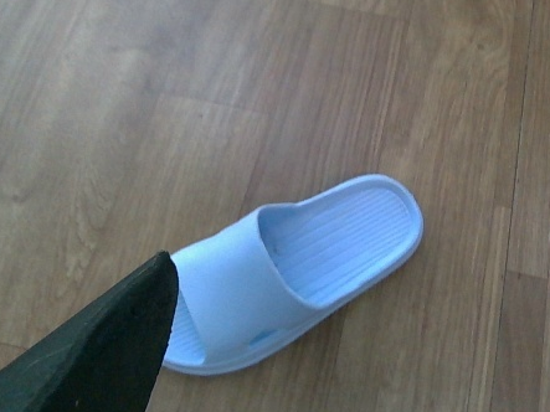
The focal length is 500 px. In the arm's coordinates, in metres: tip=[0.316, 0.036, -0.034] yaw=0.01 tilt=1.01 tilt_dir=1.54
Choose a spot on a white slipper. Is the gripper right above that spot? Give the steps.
White slipper: at (261, 282)
Where the gripper would land: (302, 383)
Gap right in the image ~ -0.033 m
Gap up in the image ~ 0.061 m
Image right, in the arm's axes = (cos(yaw), sin(yaw)) = (cos(0.01), sin(0.01)) = (1.000, 0.010)
Image up, in the arm's axes = (-sin(yaw), cos(yaw)) = (-0.010, 1.000)
Move = gap right * image right + gap up * image up = -0.033 * (1.000, 0.010) + 0.061 * (-0.010, 1.000) = (-0.034, 0.061) m
Target = tip + move = (0.316, 0.036) + (-0.034, 0.061) = (0.282, 0.097) m
Distance to move = sqrt((-0.034)**2 + 0.061**2) = 0.070 m
Lined up (within 0.02 m)? 0.070 >= 0.02, so no
